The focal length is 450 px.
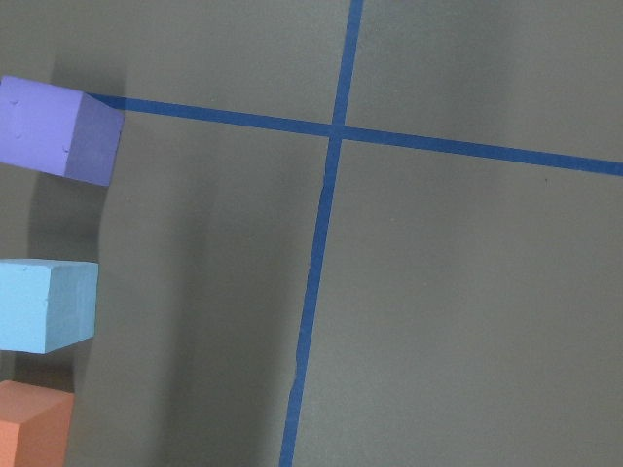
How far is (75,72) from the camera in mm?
372

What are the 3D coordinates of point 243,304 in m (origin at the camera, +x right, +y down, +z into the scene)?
(-0.054, 0.058, 0.358)

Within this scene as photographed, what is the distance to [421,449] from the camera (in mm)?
346

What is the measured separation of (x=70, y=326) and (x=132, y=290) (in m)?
0.051

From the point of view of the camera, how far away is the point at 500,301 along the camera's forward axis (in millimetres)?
346

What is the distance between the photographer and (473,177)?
13.75 inches

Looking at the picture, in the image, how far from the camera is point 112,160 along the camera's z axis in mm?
364

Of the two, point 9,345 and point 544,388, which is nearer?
point 9,345

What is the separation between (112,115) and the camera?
13.82 inches

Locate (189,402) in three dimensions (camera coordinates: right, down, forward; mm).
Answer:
(-98, 136, 358)

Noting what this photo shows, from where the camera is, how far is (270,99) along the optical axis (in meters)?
0.361

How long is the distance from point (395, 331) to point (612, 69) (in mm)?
263

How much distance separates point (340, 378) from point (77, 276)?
21.5cm

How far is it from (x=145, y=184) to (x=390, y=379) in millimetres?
250

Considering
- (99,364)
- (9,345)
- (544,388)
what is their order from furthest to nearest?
(99,364) → (544,388) → (9,345)

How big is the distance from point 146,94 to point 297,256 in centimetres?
18.1

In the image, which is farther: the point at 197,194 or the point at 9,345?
the point at 197,194

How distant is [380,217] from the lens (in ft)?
1.158

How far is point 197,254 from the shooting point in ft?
1.186

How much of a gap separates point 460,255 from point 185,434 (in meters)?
0.260

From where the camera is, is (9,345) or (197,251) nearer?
(9,345)

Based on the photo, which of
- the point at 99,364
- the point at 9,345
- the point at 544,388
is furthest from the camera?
the point at 99,364

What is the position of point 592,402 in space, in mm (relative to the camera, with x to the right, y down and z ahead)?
(213, 130, 339)
